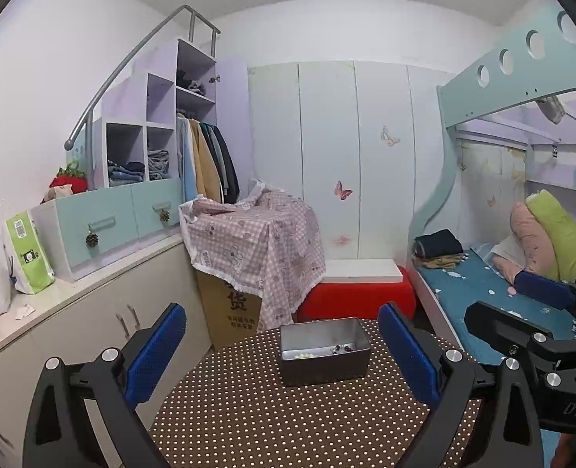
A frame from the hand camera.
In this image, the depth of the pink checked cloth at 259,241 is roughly 99cm.
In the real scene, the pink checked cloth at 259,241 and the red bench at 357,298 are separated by 79cm, point to point.
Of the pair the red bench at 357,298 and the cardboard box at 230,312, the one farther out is the red bench.
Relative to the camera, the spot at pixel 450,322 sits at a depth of 84cm.
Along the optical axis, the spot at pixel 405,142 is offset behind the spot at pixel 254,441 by 120cm.
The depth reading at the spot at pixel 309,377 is 33cm.
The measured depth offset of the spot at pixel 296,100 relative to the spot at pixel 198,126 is 28cm.
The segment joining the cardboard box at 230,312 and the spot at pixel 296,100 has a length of 143cm.
